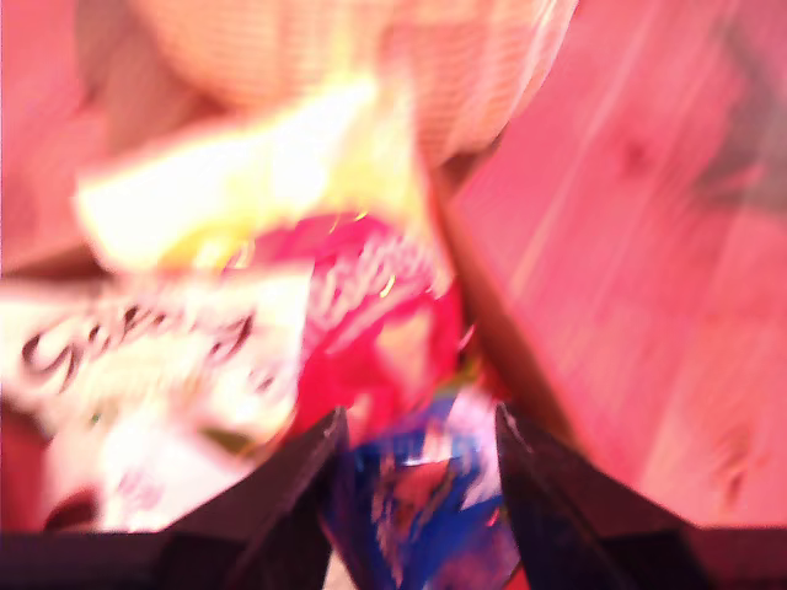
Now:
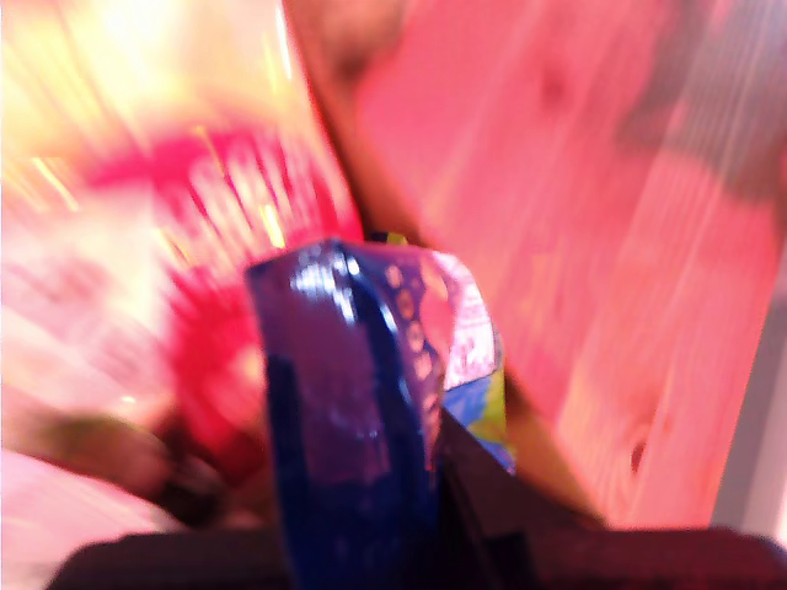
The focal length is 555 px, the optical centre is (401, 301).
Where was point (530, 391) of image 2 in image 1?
[624, 427]
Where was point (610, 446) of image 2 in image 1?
[705, 482]
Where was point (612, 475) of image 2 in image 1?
[709, 509]
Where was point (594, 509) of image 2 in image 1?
hidden
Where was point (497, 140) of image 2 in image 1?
[584, 206]
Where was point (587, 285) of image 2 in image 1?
[674, 332]
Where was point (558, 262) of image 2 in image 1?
[646, 310]
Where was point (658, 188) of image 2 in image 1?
[739, 243]
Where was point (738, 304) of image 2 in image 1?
out of view
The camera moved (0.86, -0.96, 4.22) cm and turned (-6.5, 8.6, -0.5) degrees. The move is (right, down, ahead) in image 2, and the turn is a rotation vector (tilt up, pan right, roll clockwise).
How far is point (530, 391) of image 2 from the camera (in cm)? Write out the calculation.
Match in image 1: (624, 427)
Lens distortion: small
Corrected for the turn = (624, 427) rotated by (6.5, -8.6, 0.5) degrees = (528, 359)
Parallax in y = 359 - 391 = -32 px
Pixels from centre = 359 - 301 = 58 px
Depth = (focal length * move down - pixels from centre * move ahead) / parallax = (555 * (-0.96) - 58 * 4.22) / (-32) = (-532.8 - 244.76) / (-32) = -777.56 / (-32) = 24.3 cm
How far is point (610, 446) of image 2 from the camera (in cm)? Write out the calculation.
Match in image 1: (705, 482)
Lens distortion: small
Corrected for the turn = (705, 482) rotated by (6.5, -8.6, 0.5) degrees = (596, 407)
Parallax in y = 407 - 446 = -39 px
Pixels from centre = 407 - 301 = 106 px
Depth = (focal length * move down - pixels from centre * move ahead) / parallax = (555 * (-0.96) - 106 * 4.22) / (-39) = (-532.8 - 447.32) / (-39) = -980.12 / (-39) = 25.1 cm
